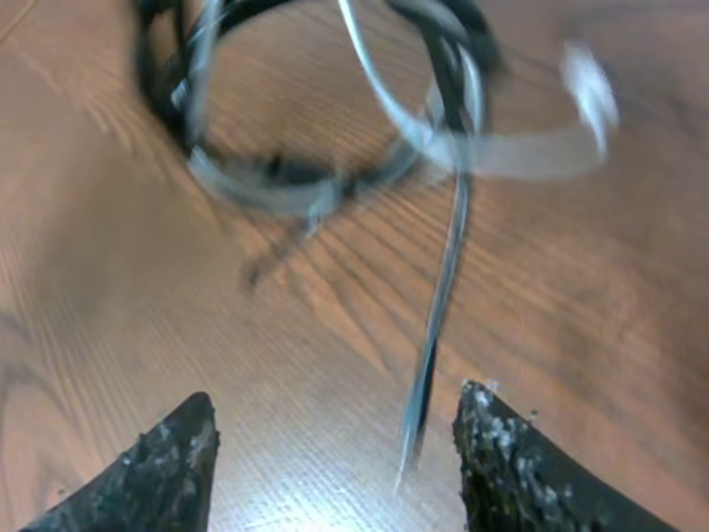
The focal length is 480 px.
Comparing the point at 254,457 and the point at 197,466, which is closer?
the point at 197,466

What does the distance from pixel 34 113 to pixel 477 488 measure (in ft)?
2.272

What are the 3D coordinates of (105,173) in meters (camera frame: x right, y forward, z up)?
(-0.247, 0.458, 0.092)

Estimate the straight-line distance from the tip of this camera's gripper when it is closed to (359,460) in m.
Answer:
0.175

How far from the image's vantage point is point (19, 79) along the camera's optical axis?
638mm

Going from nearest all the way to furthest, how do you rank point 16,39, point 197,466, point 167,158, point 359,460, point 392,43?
point 197,466
point 359,460
point 392,43
point 167,158
point 16,39

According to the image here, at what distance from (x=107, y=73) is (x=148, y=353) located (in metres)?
0.379

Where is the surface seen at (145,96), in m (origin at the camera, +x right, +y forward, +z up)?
(-0.219, 0.485, 0.177)

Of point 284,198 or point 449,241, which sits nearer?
point 449,241

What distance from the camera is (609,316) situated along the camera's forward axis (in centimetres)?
23.7

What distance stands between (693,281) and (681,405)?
0.189 feet

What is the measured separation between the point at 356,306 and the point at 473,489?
8.21 inches

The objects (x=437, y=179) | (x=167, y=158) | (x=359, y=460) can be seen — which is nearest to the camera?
(x=359, y=460)

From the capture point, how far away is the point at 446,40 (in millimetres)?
350

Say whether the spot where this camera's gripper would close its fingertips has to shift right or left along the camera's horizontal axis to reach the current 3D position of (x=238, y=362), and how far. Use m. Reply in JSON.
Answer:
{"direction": "left", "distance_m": 0.070}

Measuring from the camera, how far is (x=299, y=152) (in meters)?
0.364

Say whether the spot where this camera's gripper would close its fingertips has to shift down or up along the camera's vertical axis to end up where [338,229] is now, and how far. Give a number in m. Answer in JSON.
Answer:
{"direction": "up", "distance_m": 0.058}

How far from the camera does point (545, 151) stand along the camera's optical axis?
28.5 centimetres

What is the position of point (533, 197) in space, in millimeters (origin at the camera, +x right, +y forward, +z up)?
(101, 276, 39)

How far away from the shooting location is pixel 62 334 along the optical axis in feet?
1.274

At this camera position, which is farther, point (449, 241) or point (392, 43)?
point (392, 43)

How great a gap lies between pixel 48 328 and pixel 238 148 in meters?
0.229

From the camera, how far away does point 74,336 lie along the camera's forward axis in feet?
1.252

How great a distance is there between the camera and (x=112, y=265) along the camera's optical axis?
1.309 ft

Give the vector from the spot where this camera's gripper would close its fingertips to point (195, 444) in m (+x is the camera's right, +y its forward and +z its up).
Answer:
(-0.024, -0.006, 0.001)

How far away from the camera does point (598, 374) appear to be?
0.752ft

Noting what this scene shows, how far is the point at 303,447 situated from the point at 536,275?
158 millimetres
